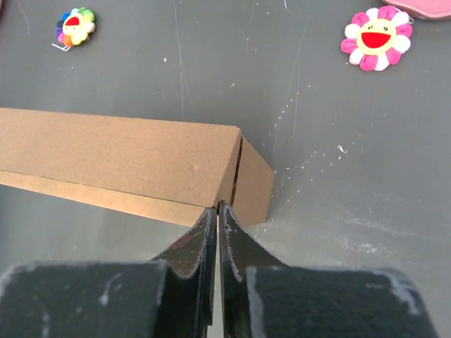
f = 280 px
Input: Counting everything to the gripper's right as seen by the camera, is the flower toy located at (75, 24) one of the things counted?
Output: no
Input: Does hugging the left side of the frame give more or less clearance from the flower toy than hugging the right side?
Output: less
